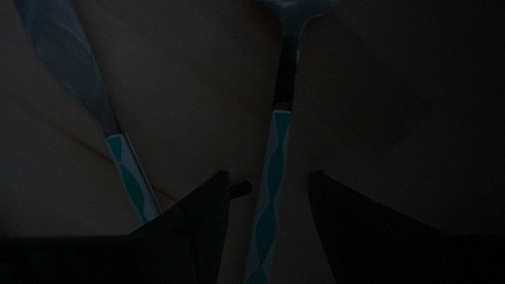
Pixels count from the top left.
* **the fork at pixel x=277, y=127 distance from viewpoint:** 9 cm.
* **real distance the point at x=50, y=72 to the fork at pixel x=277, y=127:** 8 cm.
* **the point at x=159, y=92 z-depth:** 9 cm.
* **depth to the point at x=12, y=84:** 9 cm.
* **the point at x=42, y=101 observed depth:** 9 cm.
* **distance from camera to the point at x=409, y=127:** 9 cm.
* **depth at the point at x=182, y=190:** 11 cm.
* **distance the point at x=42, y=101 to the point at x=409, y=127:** 13 cm.
